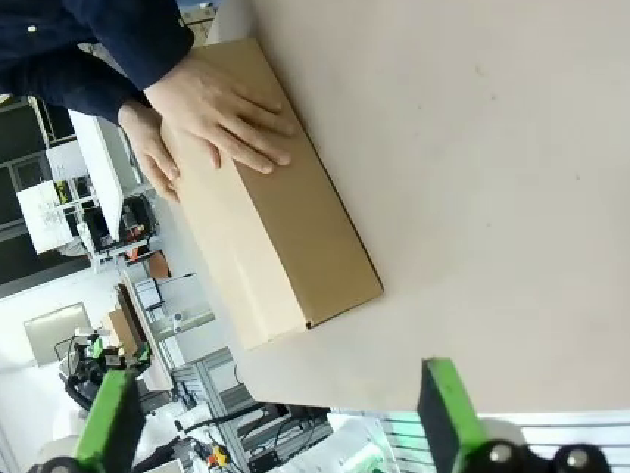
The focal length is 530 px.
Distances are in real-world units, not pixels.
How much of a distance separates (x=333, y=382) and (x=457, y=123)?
49.2cm

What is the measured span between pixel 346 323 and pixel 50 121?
626.2 cm

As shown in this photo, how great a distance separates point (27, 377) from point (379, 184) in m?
5.523

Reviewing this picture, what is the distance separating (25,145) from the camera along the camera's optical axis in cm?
564.5

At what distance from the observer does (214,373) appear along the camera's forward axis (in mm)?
2470

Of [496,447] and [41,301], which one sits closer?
[496,447]

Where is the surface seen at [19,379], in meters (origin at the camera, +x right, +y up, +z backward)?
(-3.050, -1.523, -4.826)

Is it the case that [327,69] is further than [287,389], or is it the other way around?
[287,389]

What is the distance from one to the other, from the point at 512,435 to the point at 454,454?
0.050 feet

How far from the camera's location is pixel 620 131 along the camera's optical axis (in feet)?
0.972

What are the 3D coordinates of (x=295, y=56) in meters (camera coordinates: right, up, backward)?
(-0.020, 0.201, -0.574)

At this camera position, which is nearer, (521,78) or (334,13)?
(521,78)

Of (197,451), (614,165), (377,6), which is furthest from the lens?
(197,451)

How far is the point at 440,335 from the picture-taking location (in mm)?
528

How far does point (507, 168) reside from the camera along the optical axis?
0.389 m

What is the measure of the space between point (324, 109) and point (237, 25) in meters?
0.204

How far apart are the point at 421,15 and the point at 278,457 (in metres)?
2.241

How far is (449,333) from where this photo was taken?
51.6cm

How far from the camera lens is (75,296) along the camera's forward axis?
17.954ft

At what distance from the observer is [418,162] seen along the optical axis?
18.61 inches

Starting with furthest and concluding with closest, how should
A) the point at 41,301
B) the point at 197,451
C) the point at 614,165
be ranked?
the point at 41,301 > the point at 197,451 > the point at 614,165

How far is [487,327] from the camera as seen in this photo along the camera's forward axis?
46.5 centimetres

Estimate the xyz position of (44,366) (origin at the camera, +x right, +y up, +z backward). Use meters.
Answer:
(-2.842, -1.402, -5.033)
